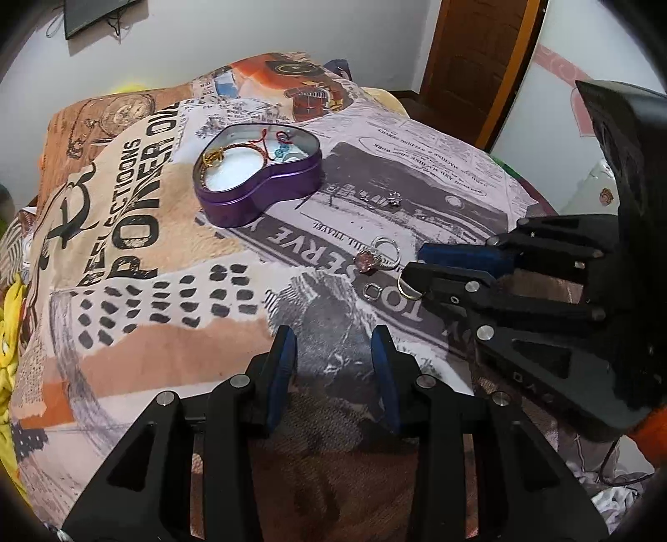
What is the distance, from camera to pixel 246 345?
0.393ft

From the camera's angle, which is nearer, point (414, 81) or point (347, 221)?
point (347, 221)

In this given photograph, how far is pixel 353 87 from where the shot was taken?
37.8cm

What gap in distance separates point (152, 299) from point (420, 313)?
0.515 ft

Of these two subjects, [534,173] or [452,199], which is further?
[534,173]

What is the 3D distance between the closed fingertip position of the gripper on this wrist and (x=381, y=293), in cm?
3.6

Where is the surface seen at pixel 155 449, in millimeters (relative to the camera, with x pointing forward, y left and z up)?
(43, 48, -49)

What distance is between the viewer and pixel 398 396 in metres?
0.073

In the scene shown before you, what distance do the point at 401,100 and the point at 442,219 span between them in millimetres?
2121

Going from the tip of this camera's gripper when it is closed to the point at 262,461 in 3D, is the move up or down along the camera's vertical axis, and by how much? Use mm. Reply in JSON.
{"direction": "down", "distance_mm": 38}

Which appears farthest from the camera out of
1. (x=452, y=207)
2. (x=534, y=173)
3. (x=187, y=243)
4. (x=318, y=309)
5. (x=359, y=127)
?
(x=534, y=173)

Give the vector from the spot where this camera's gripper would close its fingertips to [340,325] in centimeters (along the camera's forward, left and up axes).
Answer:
(0.0, -0.4, 0.6)

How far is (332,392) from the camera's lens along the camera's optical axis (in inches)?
4.30

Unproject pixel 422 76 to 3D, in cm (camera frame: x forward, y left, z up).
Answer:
(156.6, -71.8, 156.6)

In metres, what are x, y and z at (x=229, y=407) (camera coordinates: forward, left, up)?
(0.064, 0.031, -0.041)

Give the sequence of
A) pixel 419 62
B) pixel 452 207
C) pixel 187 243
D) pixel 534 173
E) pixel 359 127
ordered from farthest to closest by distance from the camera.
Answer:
pixel 419 62
pixel 534 173
pixel 359 127
pixel 452 207
pixel 187 243

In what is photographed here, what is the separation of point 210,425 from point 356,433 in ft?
0.216

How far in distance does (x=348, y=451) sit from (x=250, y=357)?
2.51 inches

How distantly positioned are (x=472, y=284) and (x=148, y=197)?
229mm

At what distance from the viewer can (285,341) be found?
0.344ft

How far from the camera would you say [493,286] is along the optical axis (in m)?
0.102

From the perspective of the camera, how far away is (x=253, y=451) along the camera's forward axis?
7.6 centimetres

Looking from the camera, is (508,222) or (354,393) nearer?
(354,393)

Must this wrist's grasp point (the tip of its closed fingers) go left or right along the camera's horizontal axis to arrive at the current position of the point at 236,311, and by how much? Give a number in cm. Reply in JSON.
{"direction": "left", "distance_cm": 5.3}

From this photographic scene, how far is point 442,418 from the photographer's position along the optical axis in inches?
2.34

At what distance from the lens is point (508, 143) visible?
860 mm

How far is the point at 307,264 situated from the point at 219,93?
0.574 meters
